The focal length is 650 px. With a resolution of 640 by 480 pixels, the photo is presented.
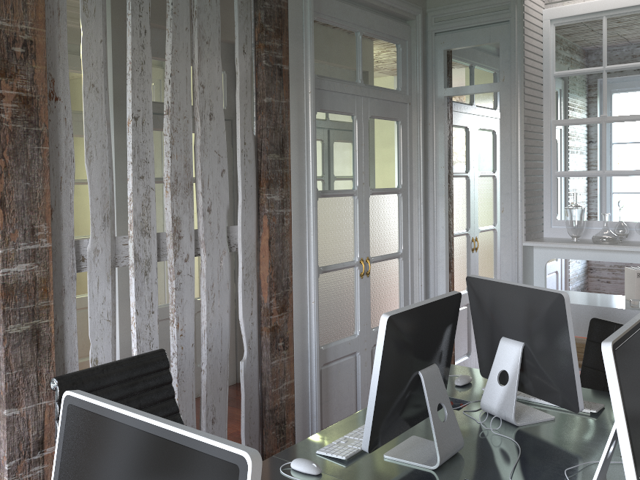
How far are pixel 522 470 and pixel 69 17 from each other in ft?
14.3

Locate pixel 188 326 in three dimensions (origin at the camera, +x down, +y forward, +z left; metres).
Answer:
(0.37, 2.76, 0.56)

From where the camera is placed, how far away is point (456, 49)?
4164 millimetres

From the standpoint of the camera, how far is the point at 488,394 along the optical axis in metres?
2.41

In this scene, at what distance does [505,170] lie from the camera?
400 centimetres

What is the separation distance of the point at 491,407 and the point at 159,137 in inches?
157

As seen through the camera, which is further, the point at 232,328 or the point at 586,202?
the point at 232,328

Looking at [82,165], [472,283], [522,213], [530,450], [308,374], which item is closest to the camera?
[530,450]

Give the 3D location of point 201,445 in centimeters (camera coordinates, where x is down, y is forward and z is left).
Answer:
(31, 99, 18)

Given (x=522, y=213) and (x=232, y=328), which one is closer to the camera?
(x=522, y=213)

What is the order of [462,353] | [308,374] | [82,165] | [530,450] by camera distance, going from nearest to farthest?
1. [530,450]
2. [308,374]
3. [462,353]
4. [82,165]

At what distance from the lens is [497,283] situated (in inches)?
95.2

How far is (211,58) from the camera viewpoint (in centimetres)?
279

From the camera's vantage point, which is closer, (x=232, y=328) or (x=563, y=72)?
(x=563, y=72)

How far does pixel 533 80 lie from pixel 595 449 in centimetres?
255

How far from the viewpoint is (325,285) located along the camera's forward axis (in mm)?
3565

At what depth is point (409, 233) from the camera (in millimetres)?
4233

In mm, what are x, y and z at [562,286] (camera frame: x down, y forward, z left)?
(475, 6790, -2497)

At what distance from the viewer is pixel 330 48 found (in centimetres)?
351

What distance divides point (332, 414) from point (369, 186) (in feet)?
4.33

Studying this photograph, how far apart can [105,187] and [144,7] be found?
74 cm

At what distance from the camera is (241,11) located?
115 inches

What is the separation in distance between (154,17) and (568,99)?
275cm
